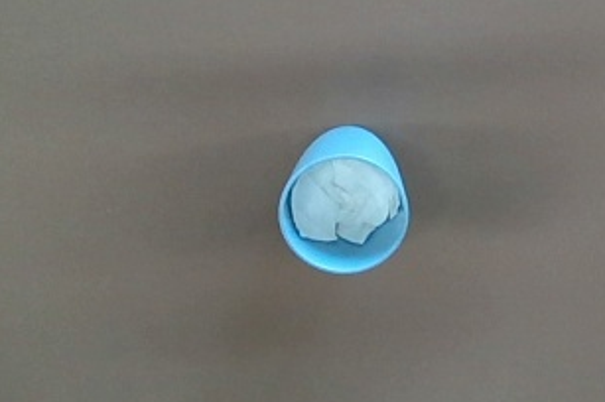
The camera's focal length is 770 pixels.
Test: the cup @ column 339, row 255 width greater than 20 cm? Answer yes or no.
no

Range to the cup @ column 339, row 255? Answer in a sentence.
The cup @ column 339, row 255 is at a depth of 19.4 in.

